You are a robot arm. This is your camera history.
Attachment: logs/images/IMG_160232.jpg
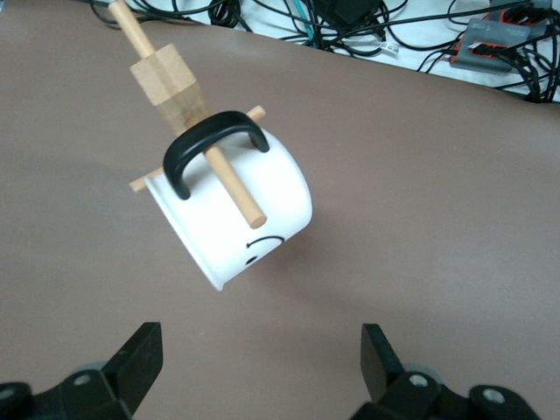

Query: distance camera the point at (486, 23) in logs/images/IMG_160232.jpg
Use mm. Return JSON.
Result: {"value_mm": 510}
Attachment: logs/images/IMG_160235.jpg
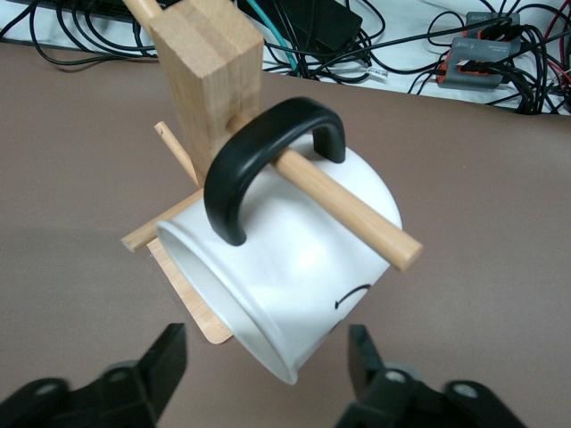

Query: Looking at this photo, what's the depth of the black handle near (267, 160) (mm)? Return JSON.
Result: {"value_mm": 109}
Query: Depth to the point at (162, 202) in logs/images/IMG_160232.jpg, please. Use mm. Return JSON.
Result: {"value_mm": 202}
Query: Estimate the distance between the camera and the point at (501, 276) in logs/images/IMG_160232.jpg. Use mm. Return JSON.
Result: {"value_mm": 501}
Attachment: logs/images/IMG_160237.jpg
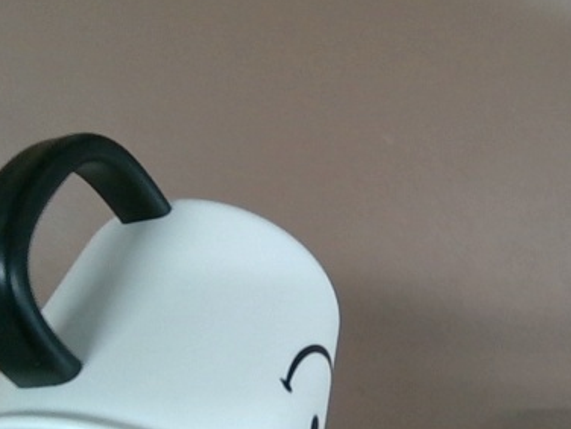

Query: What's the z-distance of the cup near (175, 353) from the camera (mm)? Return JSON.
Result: {"value_mm": 130}
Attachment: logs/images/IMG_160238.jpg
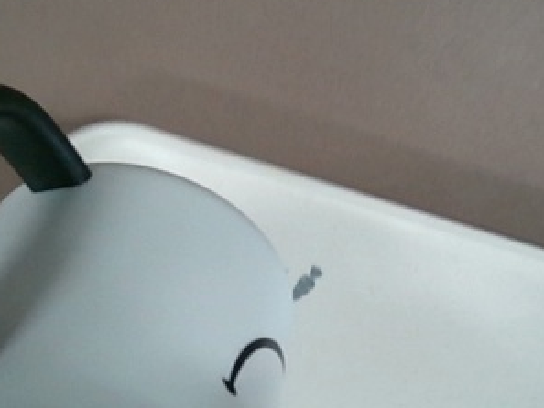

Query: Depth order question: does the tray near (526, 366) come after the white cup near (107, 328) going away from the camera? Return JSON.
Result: {"value": true}
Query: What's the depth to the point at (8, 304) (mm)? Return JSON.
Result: {"value_mm": 133}
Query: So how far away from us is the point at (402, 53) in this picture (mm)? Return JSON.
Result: {"value_mm": 272}
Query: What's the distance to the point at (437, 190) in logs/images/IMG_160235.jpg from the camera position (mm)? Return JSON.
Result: {"value_mm": 483}
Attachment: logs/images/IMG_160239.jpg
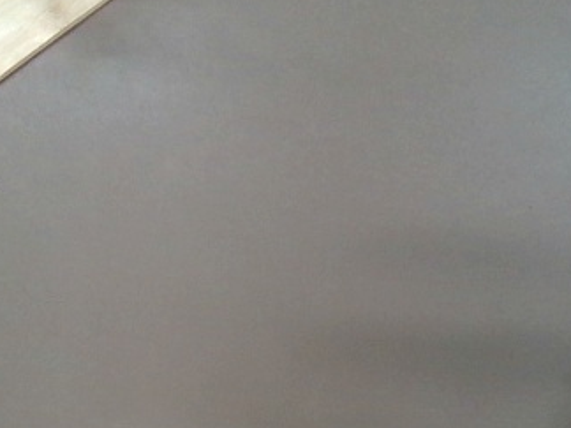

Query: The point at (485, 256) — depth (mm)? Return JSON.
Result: {"value_mm": 624}
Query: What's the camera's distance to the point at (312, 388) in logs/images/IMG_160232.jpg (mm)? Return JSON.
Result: {"value_mm": 471}
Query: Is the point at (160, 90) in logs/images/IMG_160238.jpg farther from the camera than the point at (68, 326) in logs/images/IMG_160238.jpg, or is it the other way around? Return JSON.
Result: {"value": "point at (160, 90) in logs/images/IMG_160238.jpg"}
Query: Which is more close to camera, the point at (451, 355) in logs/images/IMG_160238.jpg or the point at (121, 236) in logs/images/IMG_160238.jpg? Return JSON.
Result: {"value": "point at (121, 236) in logs/images/IMG_160238.jpg"}
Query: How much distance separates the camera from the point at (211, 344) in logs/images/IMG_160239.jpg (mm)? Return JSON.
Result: {"value_mm": 626}
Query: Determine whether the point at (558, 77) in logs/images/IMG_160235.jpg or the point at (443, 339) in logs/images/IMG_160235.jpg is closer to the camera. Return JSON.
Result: {"value": "point at (443, 339) in logs/images/IMG_160235.jpg"}
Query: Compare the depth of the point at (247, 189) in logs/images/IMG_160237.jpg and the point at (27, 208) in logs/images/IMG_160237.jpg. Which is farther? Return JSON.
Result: {"value": "point at (247, 189) in logs/images/IMG_160237.jpg"}
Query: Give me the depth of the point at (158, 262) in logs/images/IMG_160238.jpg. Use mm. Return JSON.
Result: {"value_mm": 150}
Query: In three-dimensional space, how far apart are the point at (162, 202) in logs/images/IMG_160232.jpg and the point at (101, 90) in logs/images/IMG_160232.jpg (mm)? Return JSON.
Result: {"value_mm": 428}
